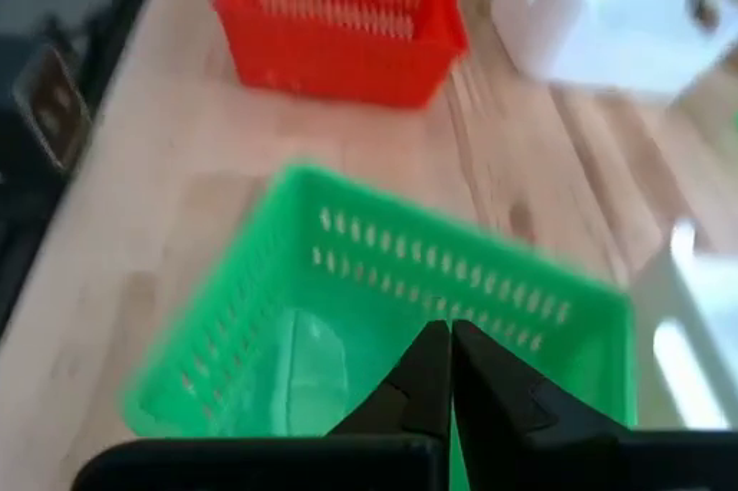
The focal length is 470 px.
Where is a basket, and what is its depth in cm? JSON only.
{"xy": [366, 50], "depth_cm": 30.0}
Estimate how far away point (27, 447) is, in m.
0.175
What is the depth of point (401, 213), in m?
0.206
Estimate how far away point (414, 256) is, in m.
0.222
